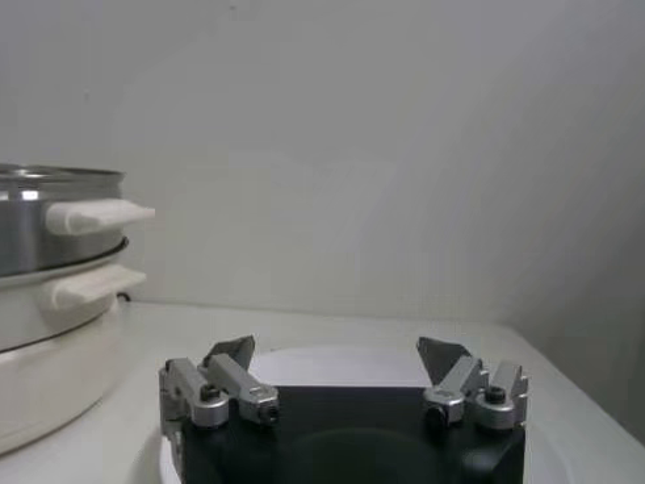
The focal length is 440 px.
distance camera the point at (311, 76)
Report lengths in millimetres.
I'd estimate 639 mm.
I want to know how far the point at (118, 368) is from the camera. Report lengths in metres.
The depth is 0.439 m.
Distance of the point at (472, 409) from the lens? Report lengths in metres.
I'd say 0.154 m.
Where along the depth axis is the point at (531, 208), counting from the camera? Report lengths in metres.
That's 0.656 m.
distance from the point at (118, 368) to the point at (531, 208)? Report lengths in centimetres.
Estimated: 59.3 cm.
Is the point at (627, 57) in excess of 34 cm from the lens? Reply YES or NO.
YES
